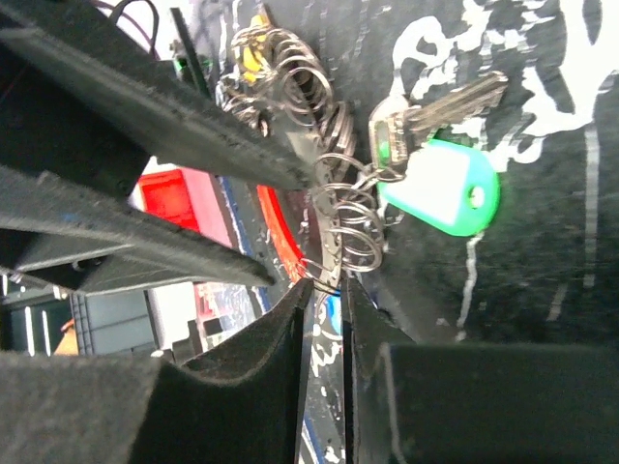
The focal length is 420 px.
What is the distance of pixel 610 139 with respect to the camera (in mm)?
68

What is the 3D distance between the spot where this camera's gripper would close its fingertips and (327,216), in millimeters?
36

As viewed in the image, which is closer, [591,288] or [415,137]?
[591,288]

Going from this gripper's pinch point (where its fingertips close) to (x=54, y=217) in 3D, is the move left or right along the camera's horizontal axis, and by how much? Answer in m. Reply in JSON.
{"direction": "left", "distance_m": 0.066}

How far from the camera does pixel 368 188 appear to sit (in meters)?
0.150

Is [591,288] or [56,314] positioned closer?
[591,288]

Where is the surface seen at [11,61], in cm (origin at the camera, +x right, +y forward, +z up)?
(-8.5, 12.8, 4.9)

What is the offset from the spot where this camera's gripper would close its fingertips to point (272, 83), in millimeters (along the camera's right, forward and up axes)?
(-24, 65, 94)

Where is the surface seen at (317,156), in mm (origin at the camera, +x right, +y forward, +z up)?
(4, 178, 32)

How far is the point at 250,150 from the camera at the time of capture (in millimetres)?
117

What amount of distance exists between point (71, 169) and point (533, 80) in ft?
0.465

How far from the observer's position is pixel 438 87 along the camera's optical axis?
0.106 metres

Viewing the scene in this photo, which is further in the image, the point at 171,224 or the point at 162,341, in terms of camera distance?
the point at 162,341

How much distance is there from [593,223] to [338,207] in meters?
0.102

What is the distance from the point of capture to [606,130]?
0.068 meters

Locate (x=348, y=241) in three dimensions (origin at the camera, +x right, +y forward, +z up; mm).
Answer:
(16, 168, -4)

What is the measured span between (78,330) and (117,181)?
2361 mm

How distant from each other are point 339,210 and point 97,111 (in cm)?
8.8

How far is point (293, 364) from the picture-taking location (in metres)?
0.109

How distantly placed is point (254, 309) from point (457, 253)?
0.319m

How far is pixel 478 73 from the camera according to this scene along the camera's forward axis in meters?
0.092

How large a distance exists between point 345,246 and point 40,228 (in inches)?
4.08

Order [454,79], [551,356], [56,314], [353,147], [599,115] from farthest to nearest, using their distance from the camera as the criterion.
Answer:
[56,314]
[353,147]
[454,79]
[599,115]
[551,356]

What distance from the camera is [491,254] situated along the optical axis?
10.0cm

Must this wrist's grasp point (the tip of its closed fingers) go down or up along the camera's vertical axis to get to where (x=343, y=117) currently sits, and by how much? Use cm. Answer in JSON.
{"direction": "up", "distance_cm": 6.2}

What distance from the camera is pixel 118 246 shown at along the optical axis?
0.116m

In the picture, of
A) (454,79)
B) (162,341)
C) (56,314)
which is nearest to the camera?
(454,79)
